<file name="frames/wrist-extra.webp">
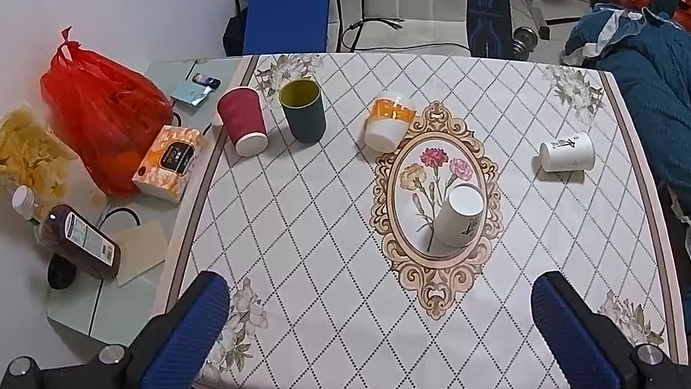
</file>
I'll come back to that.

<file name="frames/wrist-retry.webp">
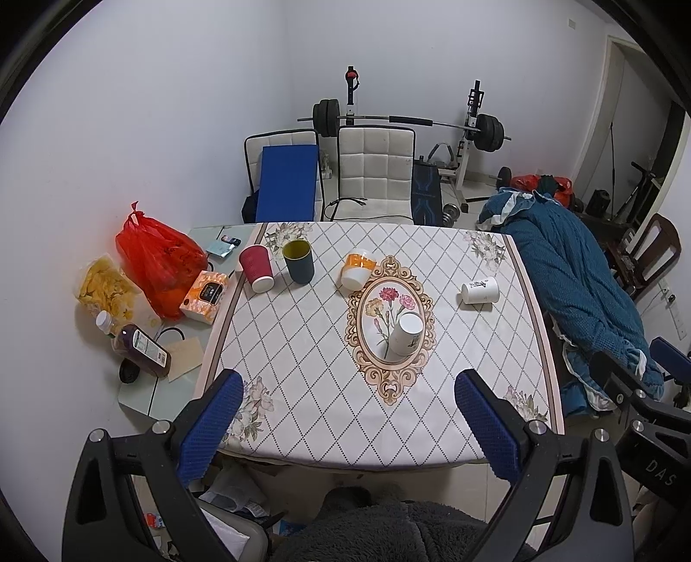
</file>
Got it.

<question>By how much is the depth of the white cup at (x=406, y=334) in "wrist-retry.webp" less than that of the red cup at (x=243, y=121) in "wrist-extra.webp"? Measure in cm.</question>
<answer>12.7 cm</answer>
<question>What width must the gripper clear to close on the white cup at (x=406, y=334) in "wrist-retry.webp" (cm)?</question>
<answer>6.2 cm</answer>
